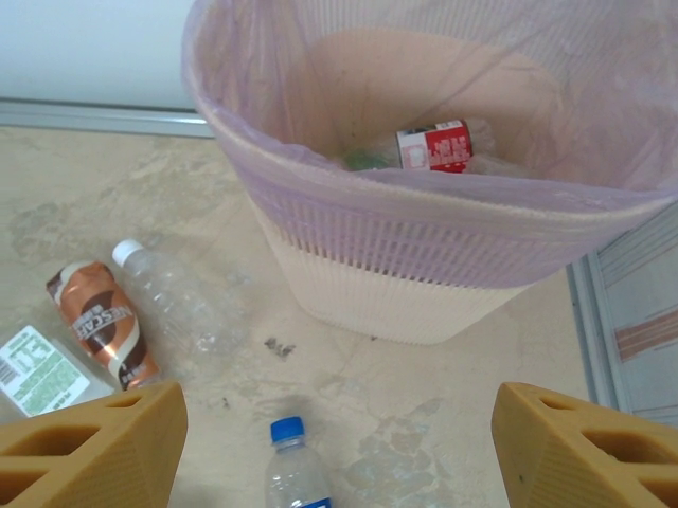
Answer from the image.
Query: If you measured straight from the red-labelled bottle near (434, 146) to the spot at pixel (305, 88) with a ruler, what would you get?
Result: 12.9 centimetres
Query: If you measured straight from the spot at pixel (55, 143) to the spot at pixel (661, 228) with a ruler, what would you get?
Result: 73.2 centimetres
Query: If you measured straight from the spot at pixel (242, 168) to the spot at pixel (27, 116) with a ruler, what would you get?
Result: 56.5 centimetres
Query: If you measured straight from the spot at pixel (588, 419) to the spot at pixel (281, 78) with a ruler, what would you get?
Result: 29.5 centimetres
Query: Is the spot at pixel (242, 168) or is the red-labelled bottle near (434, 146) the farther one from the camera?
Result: The red-labelled bottle near (434, 146)
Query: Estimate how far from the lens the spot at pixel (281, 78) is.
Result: 30.7 centimetres
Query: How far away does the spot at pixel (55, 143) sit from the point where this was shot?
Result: 54.9 centimetres
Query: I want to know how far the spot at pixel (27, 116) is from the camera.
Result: 57.1 centimetres
